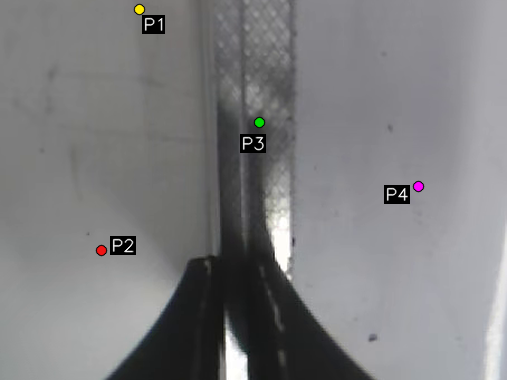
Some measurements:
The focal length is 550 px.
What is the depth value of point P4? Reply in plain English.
I'd estimate 130 mm.

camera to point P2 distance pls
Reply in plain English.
Estimated at 123 mm.

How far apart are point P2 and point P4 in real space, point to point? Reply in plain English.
Close to 74 mm.

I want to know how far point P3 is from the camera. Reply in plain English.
Point P3 sits about 111 mm away.

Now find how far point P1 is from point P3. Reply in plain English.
33 mm

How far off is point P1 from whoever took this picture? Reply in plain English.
It's roughly 104 mm from the lens.

